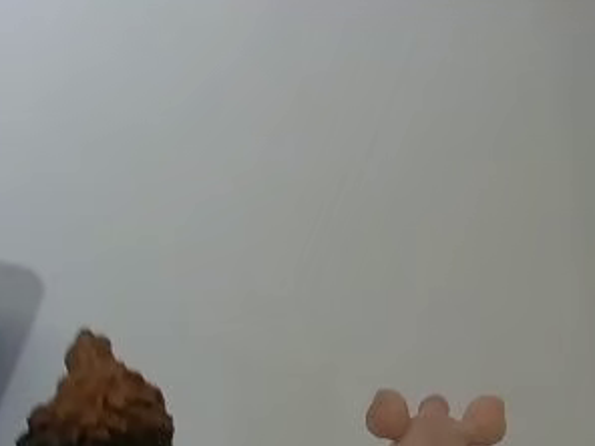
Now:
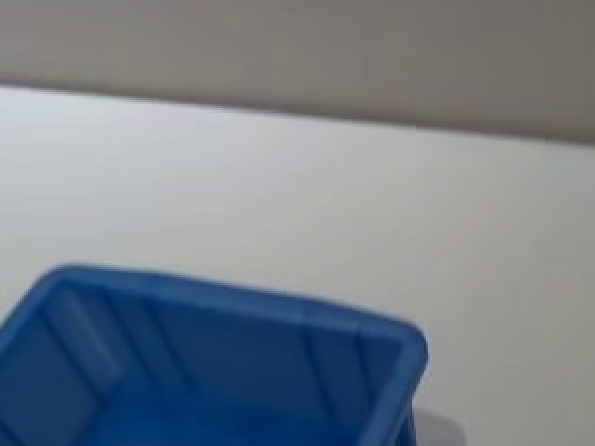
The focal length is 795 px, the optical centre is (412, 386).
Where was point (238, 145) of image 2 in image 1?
out of view
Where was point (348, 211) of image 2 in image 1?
out of view
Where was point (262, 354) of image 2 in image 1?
out of view
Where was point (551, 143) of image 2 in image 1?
out of view
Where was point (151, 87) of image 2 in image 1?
out of view
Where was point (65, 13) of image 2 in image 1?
out of view
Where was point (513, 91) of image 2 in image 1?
out of view
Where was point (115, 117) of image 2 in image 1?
out of view
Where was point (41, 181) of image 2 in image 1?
out of view
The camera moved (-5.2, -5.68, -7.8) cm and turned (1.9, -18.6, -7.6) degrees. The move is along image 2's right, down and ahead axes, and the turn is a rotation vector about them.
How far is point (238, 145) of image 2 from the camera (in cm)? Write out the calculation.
In image 1: out of view, so can't triangulate
Depth: about 51.5 cm
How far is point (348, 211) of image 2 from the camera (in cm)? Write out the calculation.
In image 1: out of view, so can't triangulate
Depth: about 46.5 cm
